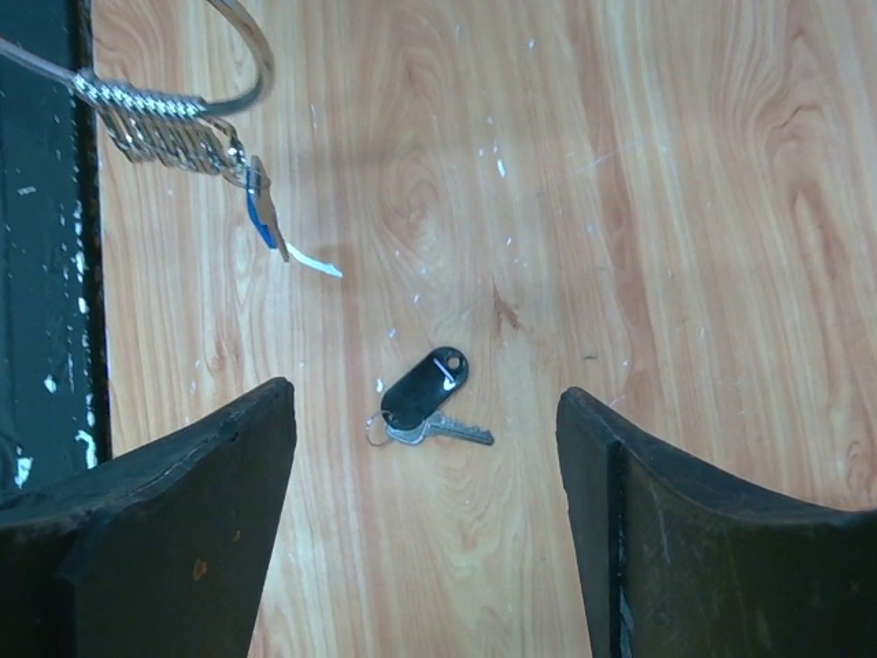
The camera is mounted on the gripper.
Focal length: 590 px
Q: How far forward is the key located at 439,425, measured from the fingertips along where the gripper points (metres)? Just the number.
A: 0.06
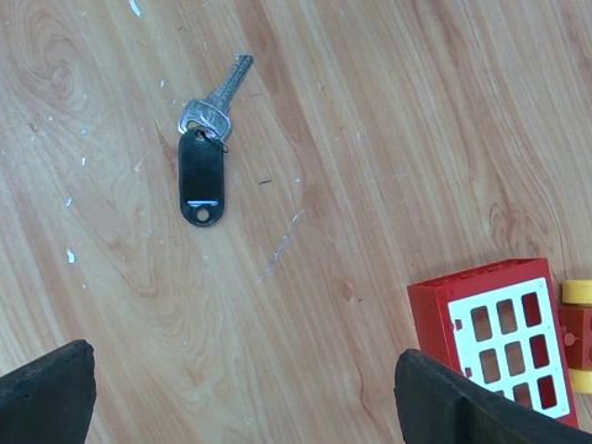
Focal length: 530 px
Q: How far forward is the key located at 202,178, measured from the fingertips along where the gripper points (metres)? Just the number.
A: 0.13
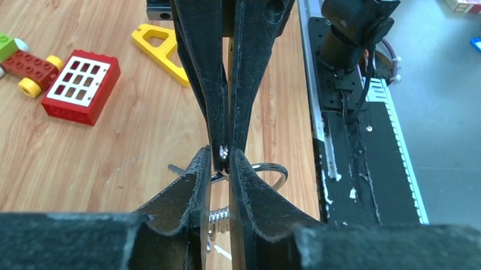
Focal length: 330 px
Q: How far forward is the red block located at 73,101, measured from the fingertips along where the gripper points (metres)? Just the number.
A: 0.19
